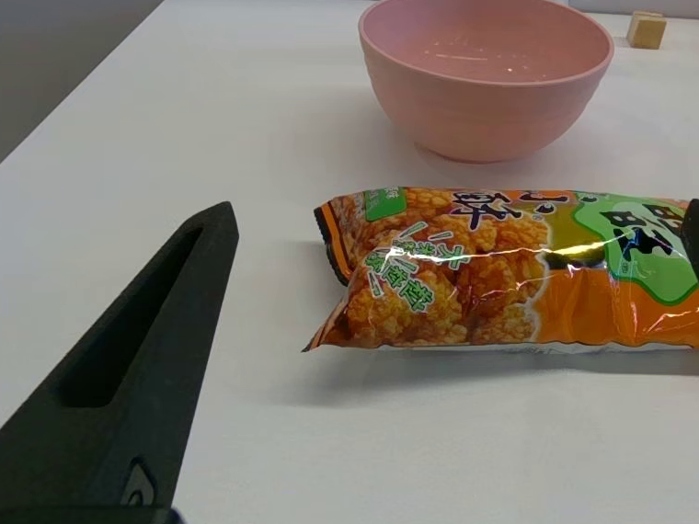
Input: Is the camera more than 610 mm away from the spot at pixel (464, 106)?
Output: nope
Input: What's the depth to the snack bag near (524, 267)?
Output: I'd say 22.8 cm.
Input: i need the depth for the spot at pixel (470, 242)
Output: Roughly 23.4 cm from the viewpoint.
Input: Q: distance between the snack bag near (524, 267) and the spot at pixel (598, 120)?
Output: Around 22.9 cm.
